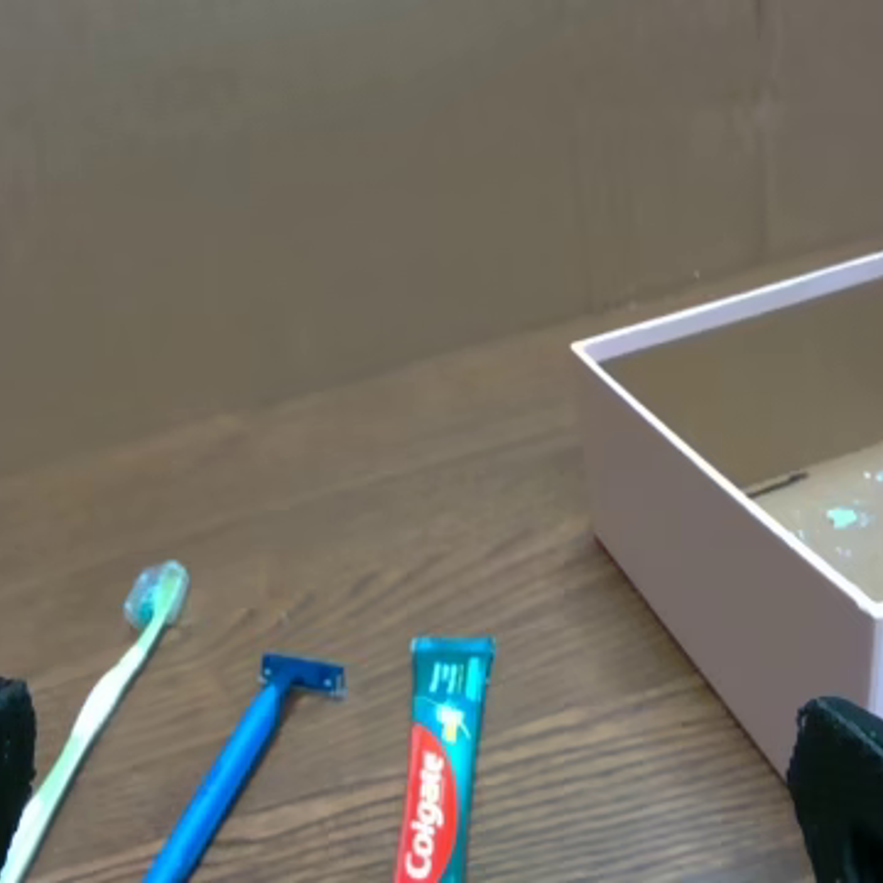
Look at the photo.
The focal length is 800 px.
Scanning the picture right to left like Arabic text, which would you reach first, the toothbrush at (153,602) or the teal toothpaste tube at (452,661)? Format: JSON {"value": "the teal toothpaste tube"}
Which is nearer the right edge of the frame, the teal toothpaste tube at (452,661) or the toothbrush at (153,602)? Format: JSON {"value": "the teal toothpaste tube"}
